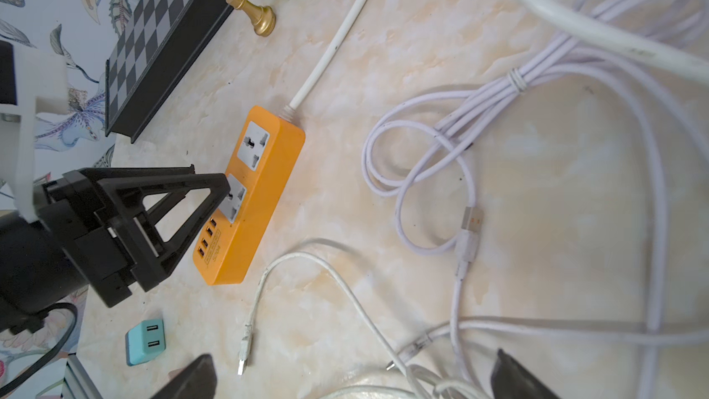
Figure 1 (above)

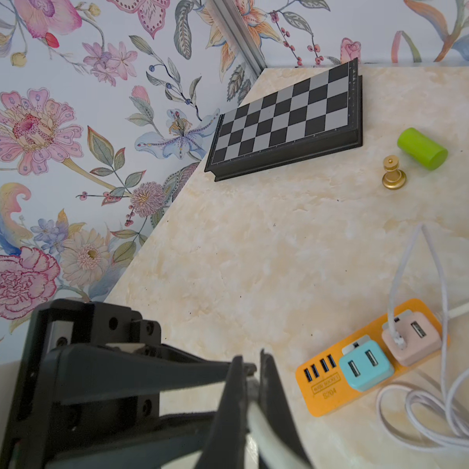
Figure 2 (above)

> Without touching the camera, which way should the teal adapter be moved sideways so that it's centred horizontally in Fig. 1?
right
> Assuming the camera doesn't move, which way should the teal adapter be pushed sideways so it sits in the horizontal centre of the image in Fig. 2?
left
